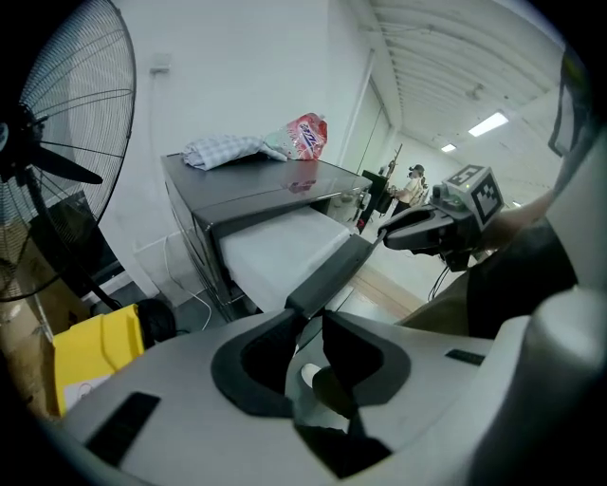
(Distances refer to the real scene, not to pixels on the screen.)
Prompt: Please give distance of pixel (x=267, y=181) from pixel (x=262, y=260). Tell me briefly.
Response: I get 0.156 meters.

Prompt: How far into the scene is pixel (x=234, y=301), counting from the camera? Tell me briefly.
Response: I'd say 0.203 meters.

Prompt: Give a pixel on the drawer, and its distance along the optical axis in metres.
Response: (x=281, y=252), 0.145 meters

